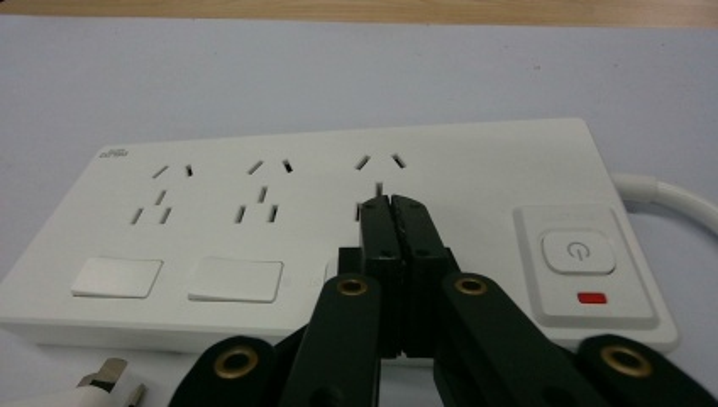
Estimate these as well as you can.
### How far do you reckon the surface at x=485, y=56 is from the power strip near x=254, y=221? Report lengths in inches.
6.5

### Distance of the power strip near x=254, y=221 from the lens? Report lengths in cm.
13.1

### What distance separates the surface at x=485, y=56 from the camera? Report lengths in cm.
21.2

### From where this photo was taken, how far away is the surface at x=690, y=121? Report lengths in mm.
160

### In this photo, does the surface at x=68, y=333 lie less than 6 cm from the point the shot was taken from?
no

